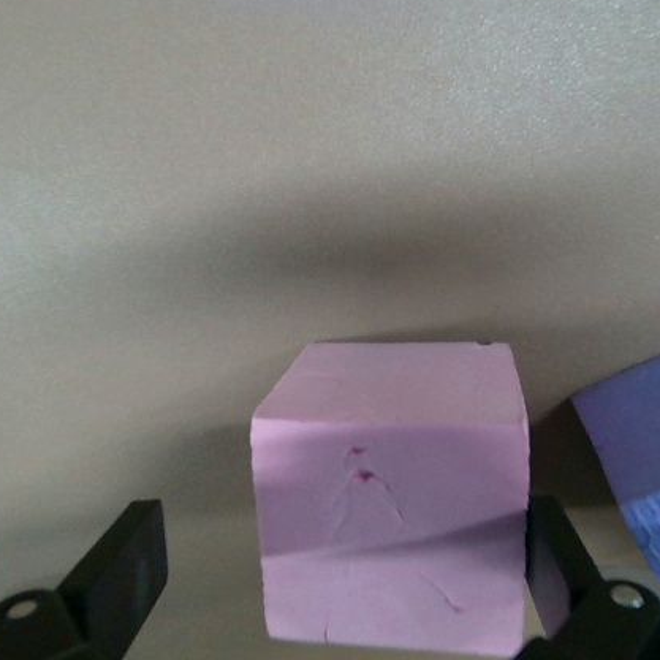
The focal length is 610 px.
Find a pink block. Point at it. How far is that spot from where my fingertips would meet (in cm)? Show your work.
Where the fingertips would meet: pixel (346, 505), depth ≈ 16.4 cm
Pink block: pixel (391, 477), depth ≈ 14.1 cm
Ahead = object depth − fingertip depth = 14.1 − 16.4 = -2.3 cm
Right of the fingertips ≈ 1.2 cm
Down from the fingertips ≈ -1.5 cm
Total distance = √(ahead² + right² + down²) = √((-2.3)² + 1.2² + (-1.5)²) = 3.0 cm
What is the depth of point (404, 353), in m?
0.182
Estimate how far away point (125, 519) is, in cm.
13.5
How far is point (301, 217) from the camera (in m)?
0.188
